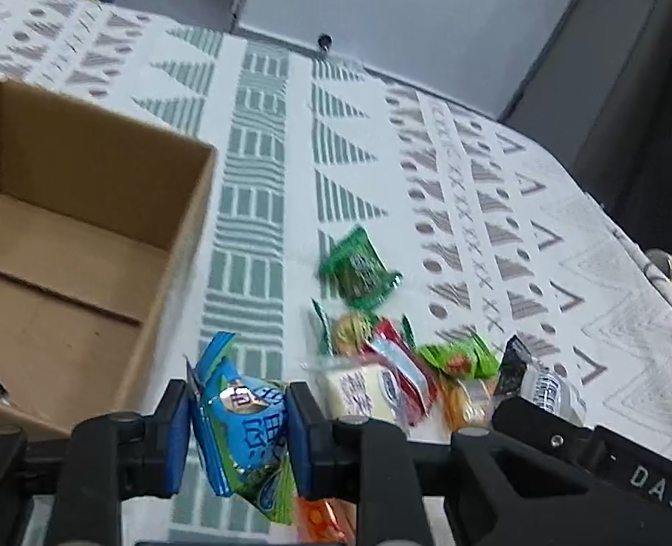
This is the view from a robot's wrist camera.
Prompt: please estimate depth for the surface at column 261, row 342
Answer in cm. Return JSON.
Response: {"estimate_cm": 35.6}

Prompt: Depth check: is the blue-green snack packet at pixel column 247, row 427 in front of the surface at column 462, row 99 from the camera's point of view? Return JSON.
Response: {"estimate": true}

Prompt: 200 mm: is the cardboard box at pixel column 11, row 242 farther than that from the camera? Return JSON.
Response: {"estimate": true}

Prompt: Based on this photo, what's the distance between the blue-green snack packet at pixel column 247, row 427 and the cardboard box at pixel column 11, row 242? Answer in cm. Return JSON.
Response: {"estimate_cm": 26.8}

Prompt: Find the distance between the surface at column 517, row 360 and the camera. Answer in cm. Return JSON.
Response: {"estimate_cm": 23.9}

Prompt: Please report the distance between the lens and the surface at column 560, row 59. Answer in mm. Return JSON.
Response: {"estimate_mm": 1494}

